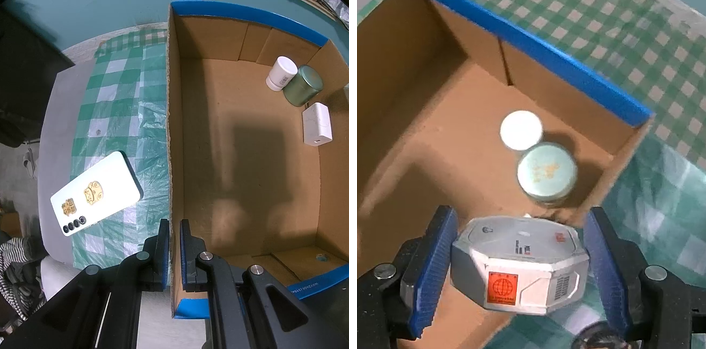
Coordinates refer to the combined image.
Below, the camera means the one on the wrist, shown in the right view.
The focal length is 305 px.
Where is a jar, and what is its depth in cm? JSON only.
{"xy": [521, 130], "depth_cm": 22.8}
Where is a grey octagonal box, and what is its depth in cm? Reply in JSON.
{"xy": [520, 272], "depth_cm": 9.9}
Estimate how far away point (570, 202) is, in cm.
26.4
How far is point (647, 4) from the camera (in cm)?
68.3
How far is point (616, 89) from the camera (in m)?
0.173
